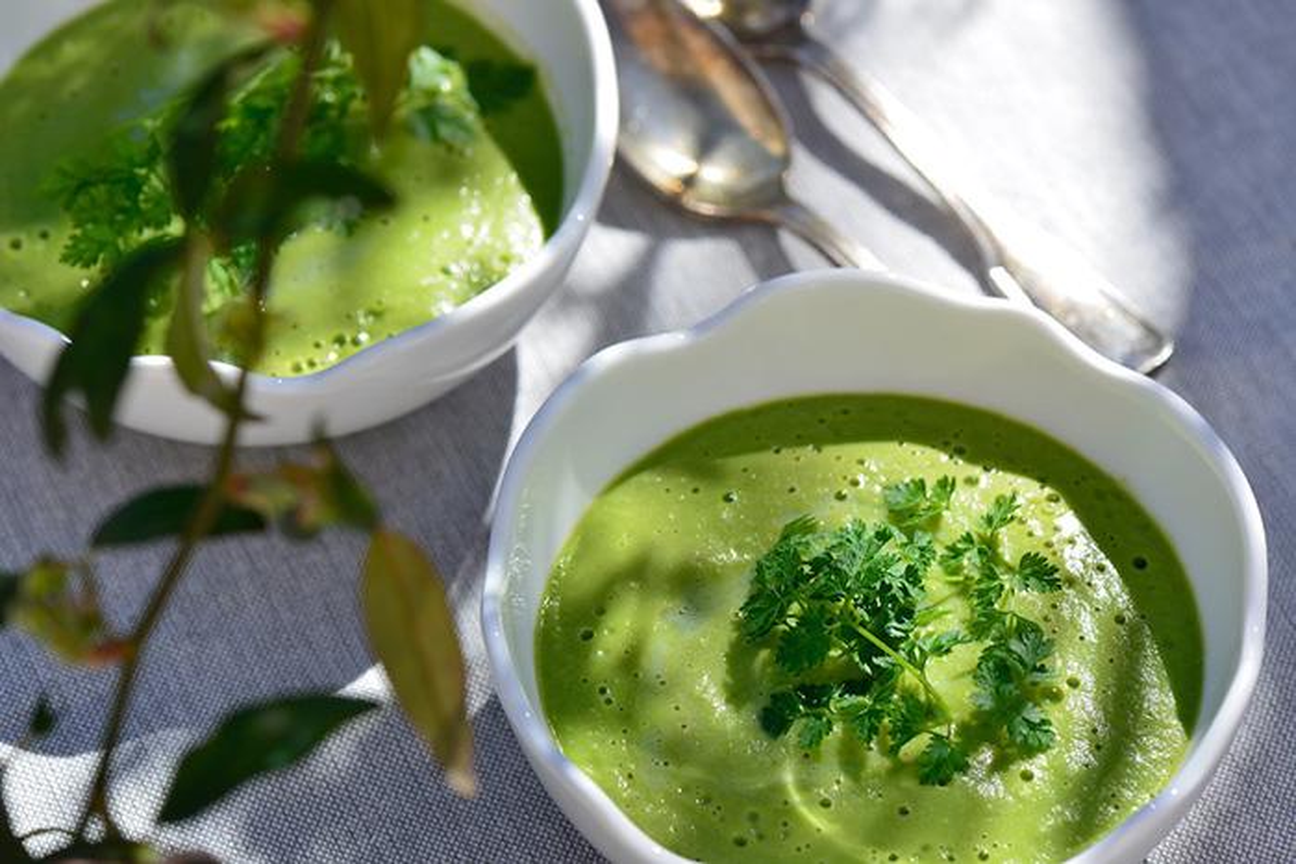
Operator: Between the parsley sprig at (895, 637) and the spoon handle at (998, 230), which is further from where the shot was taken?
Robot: The spoon handle
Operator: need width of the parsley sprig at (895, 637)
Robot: 47mm
